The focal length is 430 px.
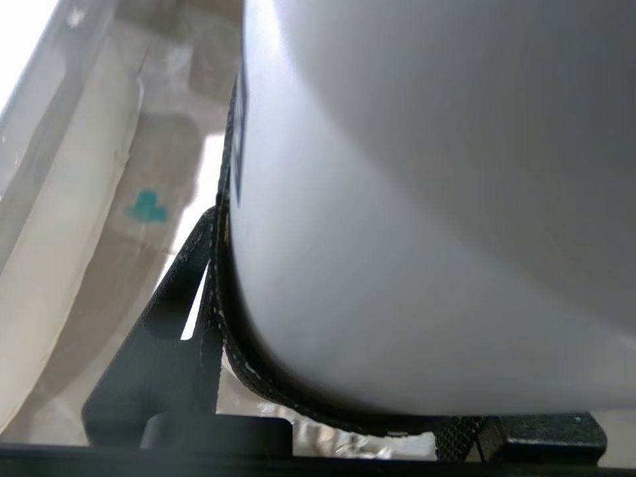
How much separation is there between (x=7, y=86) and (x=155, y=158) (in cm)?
42.1

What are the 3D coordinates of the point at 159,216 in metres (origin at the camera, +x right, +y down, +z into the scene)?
(-0.201, -0.028, 0.527)

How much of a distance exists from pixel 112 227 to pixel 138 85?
0.655ft

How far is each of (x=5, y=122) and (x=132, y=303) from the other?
15.31 inches

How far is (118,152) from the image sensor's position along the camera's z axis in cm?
51.7

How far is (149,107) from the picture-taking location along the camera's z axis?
55.5cm

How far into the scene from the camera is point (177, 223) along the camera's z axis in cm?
53.3

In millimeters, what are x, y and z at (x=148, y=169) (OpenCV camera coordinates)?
(-219, -89, 535)

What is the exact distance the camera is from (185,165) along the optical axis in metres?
0.557

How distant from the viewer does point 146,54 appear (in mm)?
577

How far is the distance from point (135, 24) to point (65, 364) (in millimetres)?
463

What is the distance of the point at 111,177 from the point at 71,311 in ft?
0.549

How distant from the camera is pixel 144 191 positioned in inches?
20.72

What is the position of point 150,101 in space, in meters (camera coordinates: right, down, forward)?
(-0.226, -0.183, 0.557)

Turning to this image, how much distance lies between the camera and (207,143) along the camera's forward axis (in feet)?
1.893

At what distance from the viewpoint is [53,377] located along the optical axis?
0.445 metres

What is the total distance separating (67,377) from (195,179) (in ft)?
0.920

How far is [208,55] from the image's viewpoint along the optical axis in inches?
24.16
